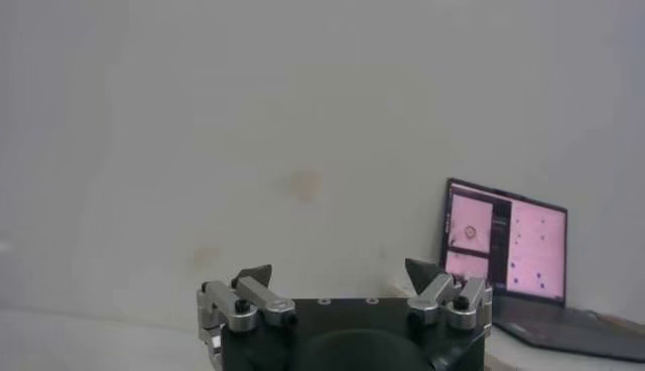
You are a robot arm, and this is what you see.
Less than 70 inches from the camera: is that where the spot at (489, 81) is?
Yes

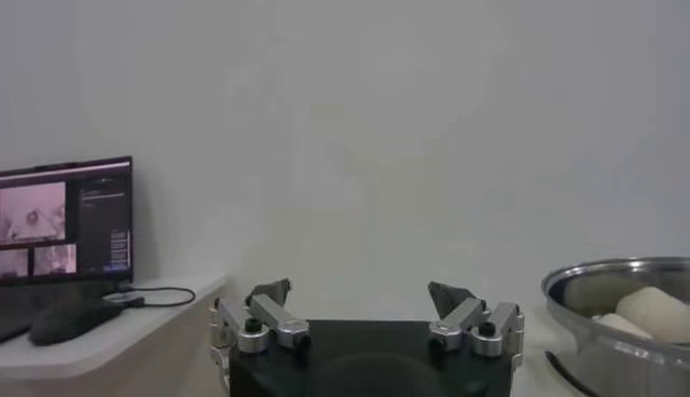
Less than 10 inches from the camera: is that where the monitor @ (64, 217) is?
No

